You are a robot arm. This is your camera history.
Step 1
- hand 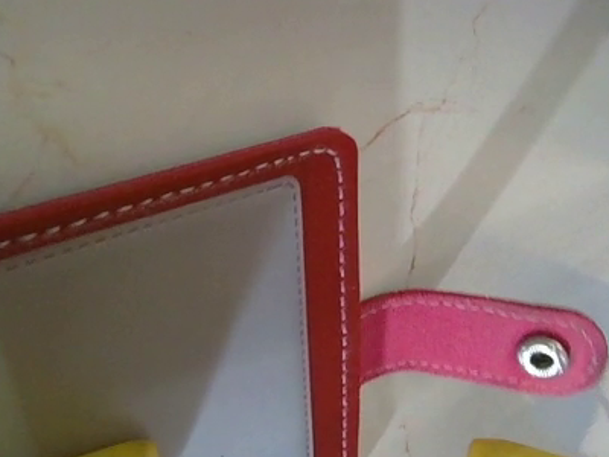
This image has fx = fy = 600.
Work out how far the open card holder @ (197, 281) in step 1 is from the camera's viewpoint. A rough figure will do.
9 cm
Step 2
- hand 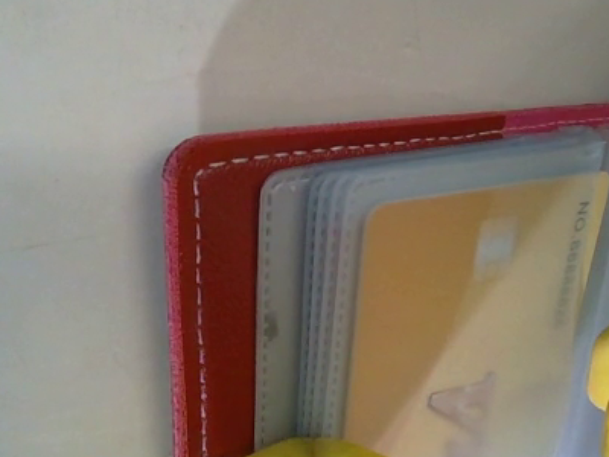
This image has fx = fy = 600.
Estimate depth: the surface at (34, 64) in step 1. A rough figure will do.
7 cm
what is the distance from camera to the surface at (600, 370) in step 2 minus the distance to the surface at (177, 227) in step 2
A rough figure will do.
4 cm
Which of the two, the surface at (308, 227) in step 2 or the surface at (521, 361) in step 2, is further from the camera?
the surface at (521, 361) in step 2
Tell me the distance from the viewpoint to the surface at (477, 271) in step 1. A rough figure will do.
15 cm
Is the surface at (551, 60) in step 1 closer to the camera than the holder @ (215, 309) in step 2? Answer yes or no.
no
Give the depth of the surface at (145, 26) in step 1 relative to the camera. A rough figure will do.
7 cm
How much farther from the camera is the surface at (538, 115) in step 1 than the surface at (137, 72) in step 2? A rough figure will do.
7 cm
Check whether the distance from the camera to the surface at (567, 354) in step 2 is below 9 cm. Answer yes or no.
no
